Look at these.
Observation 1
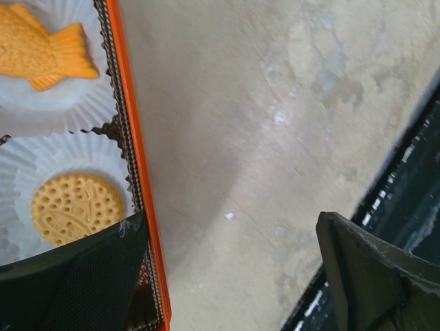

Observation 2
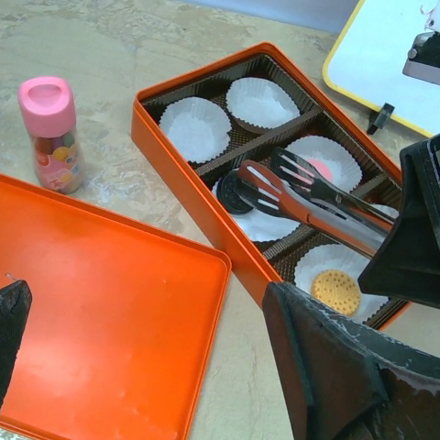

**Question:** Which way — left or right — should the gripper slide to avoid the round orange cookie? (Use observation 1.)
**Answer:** right

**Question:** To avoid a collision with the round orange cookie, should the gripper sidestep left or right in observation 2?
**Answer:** left

